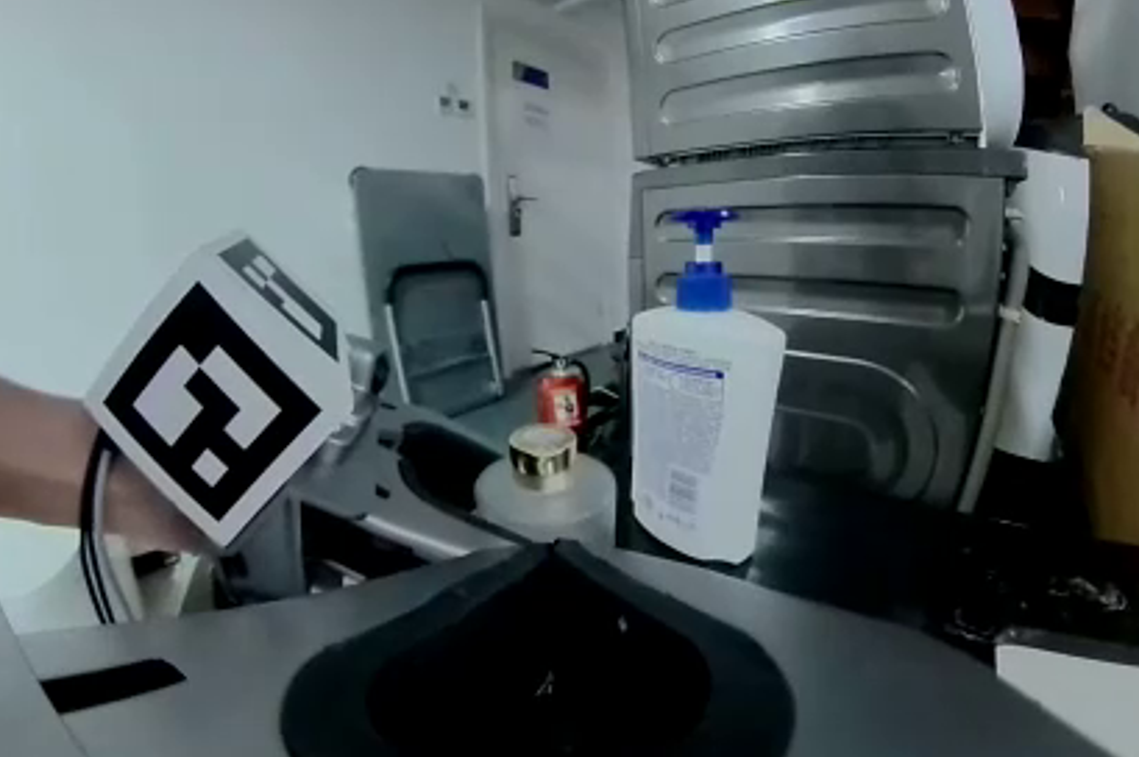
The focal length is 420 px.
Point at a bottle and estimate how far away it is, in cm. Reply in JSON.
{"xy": [708, 363], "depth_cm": 19.9}
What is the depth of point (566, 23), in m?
2.320
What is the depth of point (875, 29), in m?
0.337
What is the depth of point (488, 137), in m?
2.061
